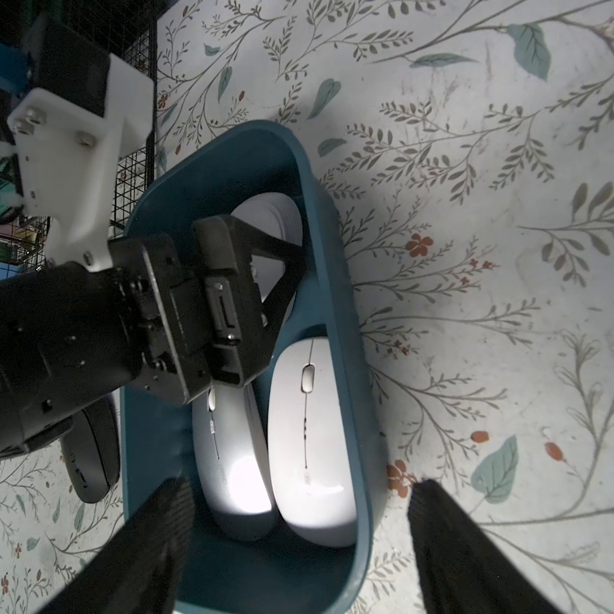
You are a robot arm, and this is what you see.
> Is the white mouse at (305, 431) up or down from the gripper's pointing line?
down
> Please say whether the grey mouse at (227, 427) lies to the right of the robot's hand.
Nope.
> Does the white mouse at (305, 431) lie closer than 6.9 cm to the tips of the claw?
Nope.
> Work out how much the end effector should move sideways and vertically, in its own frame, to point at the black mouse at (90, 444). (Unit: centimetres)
19.4 left and 16.0 down
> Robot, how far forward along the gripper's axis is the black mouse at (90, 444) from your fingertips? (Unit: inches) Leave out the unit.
6.3
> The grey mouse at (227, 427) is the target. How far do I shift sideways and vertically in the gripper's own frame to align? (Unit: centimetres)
5.2 left and 8.8 down
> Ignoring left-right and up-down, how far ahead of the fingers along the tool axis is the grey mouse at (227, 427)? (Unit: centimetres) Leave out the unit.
11.0
